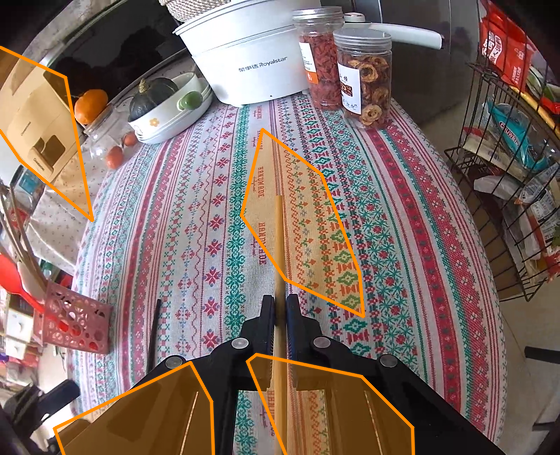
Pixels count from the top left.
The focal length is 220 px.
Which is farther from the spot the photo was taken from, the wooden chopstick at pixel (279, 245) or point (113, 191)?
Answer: point (113, 191)
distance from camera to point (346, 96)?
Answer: 18.5 cm
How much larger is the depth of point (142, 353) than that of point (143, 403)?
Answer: 12.1 cm
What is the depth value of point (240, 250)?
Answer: 18.7 cm
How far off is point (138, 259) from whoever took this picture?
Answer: 22.0 cm
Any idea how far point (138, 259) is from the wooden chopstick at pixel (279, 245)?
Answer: 18.6 cm
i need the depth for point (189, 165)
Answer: 26.2 cm
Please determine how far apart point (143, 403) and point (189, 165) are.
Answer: 28.2 cm
